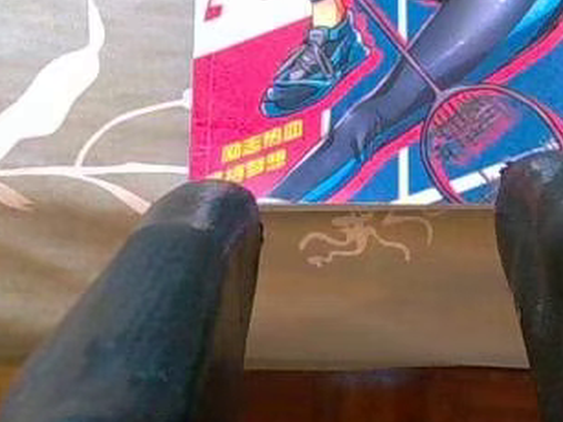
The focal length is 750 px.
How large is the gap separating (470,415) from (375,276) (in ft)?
1.557

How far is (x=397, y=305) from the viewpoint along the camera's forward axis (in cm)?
26.1

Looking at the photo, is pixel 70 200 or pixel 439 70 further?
pixel 70 200

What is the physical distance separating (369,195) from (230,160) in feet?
0.163

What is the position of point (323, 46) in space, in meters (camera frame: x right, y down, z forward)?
(0.014, -0.055, 0.250)

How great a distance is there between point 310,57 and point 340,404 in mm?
511

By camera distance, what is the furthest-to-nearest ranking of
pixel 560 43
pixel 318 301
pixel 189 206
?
pixel 318 301, pixel 560 43, pixel 189 206

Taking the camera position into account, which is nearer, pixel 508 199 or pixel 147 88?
pixel 508 199

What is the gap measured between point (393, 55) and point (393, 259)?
0.069m

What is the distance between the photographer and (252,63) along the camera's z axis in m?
0.256

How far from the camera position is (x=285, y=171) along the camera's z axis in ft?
0.813

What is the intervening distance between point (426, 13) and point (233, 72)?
68 millimetres

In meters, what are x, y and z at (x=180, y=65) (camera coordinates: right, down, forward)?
(-0.036, -0.051, 0.268)

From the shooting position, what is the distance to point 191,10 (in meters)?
0.269

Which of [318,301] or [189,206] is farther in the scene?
[318,301]

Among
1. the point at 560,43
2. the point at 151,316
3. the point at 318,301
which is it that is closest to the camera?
the point at 151,316

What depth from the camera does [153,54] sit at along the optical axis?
27.1 centimetres

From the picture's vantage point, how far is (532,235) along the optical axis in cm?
8.5

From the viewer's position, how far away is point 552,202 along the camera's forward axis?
0.080 meters

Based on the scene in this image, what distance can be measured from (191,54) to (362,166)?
0.248ft

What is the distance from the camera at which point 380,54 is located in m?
0.244

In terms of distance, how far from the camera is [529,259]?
8.7cm

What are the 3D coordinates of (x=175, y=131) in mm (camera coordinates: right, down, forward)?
(-38, -28, 267)
